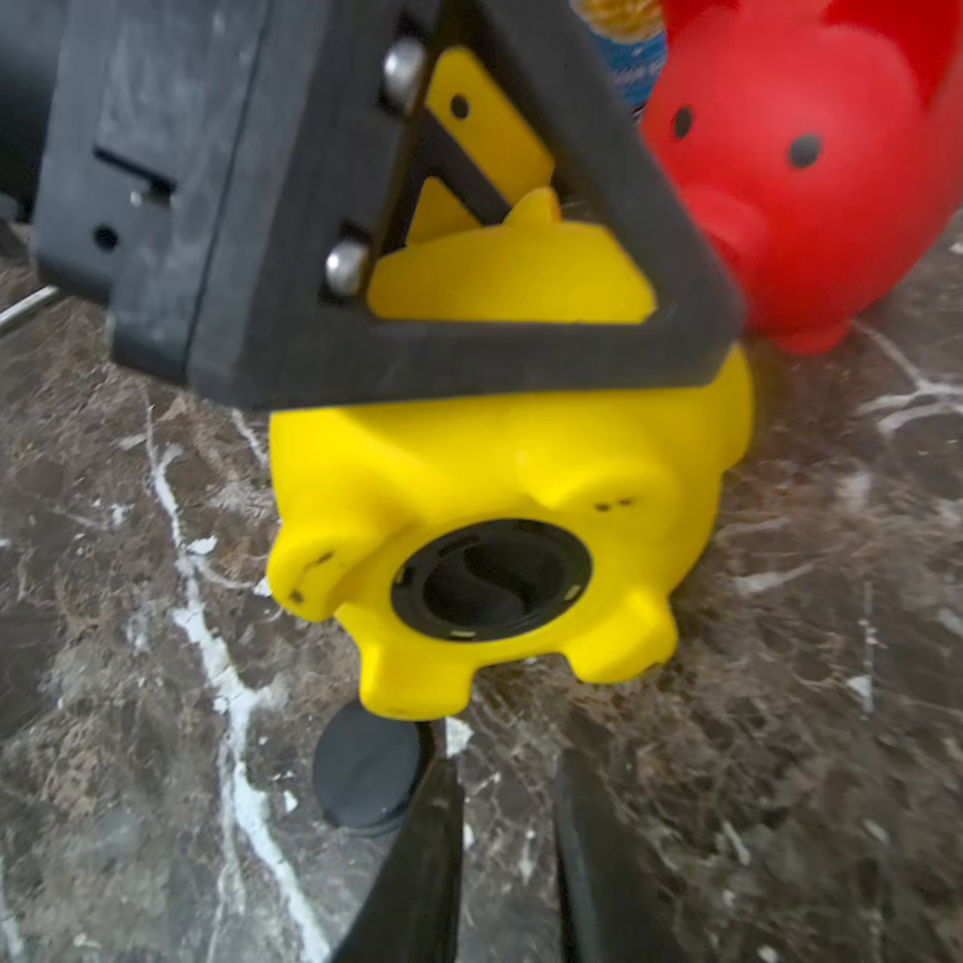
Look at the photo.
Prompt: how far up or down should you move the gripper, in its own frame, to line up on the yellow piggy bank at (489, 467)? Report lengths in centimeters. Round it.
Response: up: 5 centimeters

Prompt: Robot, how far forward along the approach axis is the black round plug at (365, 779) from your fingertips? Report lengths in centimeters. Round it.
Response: ~4 centimeters

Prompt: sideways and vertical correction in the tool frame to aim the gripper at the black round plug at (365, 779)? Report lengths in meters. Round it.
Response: left: 0.04 meters and down: 0.05 meters

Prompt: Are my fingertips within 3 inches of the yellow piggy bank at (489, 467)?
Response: yes

